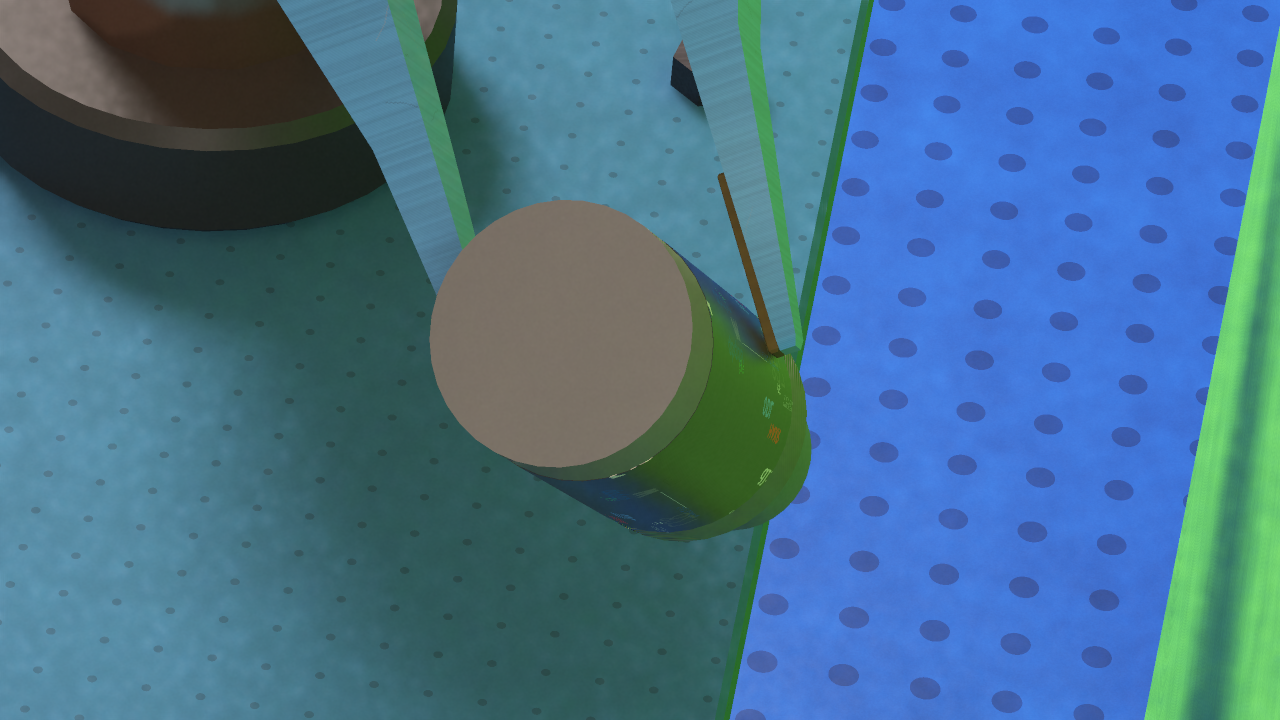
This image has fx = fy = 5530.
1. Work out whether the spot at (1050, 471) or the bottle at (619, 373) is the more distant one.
the spot at (1050, 471)
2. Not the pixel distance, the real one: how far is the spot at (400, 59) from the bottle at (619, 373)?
0.10 m
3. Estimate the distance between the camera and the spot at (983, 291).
2.43 m
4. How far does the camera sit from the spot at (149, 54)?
1.43 m
